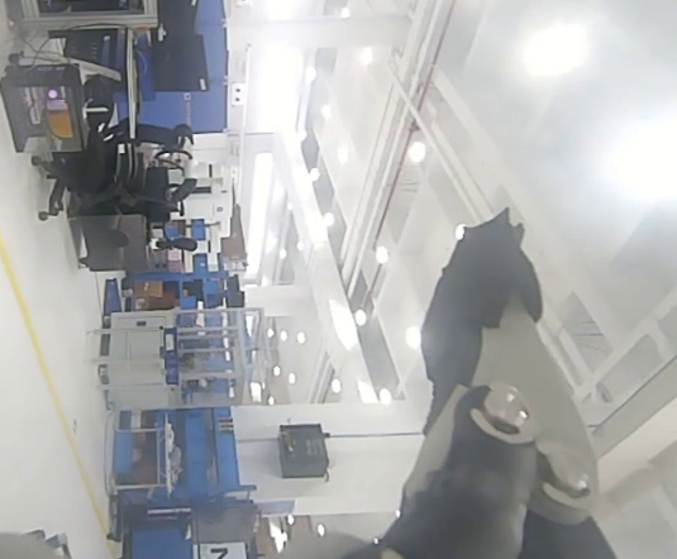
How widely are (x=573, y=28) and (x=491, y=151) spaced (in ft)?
4.296

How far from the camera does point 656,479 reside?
217.91 inches

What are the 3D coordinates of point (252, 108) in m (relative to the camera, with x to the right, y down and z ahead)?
(-1.024, -2.025, 6.376)

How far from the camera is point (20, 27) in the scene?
2811 millimetres

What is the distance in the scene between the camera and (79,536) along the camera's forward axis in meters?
4.392

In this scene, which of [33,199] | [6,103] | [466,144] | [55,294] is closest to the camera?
[6,103]

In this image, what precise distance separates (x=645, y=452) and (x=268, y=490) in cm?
332.0

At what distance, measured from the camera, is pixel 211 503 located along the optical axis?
6.081 m

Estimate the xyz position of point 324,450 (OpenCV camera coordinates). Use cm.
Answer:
(-25.8, 176.9, 644.2)

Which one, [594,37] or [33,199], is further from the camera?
[594,37]

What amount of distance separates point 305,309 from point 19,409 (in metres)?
4.488

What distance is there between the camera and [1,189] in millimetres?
2649

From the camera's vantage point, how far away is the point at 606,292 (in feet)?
16.642

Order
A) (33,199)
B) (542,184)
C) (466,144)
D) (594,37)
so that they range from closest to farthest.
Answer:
(33,199)
(594,37)
(542,184)
(466,144)

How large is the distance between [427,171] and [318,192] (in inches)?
54.06

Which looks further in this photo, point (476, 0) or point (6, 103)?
point (476, 0)

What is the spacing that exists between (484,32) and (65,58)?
4004 mm

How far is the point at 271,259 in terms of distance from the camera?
7.076 metres

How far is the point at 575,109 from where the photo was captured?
15.925ft

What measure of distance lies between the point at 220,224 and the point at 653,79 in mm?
3386

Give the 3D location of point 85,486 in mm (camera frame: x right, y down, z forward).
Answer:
(-2193, 1770, 4685)

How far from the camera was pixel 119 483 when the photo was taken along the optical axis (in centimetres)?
570.7

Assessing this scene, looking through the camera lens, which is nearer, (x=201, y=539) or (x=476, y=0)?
(x=476, y=0)
